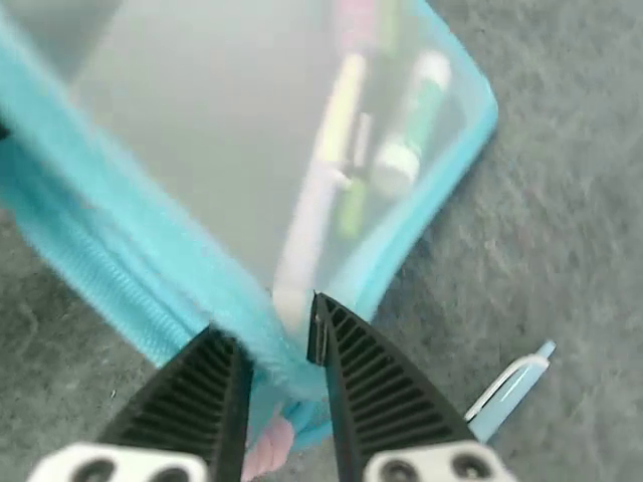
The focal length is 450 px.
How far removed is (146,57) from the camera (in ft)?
0.689

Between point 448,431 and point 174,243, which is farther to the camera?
point 174,243

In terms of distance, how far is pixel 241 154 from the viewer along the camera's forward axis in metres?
0.195

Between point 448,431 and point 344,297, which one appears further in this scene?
point 344,297

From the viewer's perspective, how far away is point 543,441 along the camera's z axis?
0.722ft

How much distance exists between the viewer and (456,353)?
0.218 meters

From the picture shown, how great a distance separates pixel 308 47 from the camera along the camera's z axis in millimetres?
227

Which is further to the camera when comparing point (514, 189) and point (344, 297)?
point (514, 189)

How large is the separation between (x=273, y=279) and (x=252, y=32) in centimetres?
12.4

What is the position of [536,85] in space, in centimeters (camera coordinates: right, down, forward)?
(11.4, -8.7, 25.3)

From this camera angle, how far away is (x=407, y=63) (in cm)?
22.8

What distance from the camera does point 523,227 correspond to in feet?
0.773

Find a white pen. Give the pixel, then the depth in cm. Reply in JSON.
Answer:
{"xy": [324, 192], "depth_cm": 20.4}

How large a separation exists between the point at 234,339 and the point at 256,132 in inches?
4.43

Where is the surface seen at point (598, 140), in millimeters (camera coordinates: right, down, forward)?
(150, -57, 255)

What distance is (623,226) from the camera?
247mm

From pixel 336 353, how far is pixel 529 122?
0.197 m

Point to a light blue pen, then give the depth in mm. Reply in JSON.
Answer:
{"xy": [507, 386], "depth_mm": 221}

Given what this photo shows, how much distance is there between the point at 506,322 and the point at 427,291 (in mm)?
44
